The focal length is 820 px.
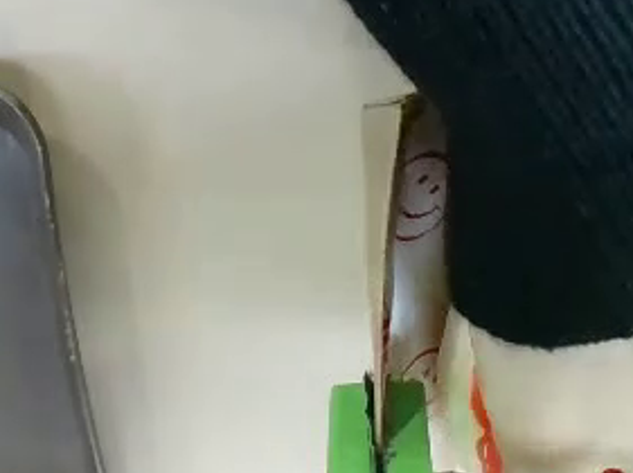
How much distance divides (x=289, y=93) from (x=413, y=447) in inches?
8.01

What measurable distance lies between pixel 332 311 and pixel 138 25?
0.138 meters

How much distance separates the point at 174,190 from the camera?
1.049 ft

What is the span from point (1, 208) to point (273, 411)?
0.143 m

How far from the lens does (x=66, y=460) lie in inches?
13.93

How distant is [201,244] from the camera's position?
0.326m

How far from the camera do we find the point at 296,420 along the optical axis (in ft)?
1.150

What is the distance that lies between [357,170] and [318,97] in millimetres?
32

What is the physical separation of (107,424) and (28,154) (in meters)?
0.126

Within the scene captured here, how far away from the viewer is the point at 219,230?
1.064 ft

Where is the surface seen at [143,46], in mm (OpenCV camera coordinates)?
(-67, -72, 302)

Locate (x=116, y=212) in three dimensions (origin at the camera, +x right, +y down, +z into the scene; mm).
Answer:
(-81, -9, 323)

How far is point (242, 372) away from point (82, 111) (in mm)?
127

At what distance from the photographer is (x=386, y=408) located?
0.439ft

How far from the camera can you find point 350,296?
0.332 metres

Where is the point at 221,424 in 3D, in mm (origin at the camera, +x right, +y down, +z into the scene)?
(-42, 83, 352)

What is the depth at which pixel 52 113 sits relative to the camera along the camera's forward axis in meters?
0.312

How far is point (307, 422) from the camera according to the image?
35.1cm
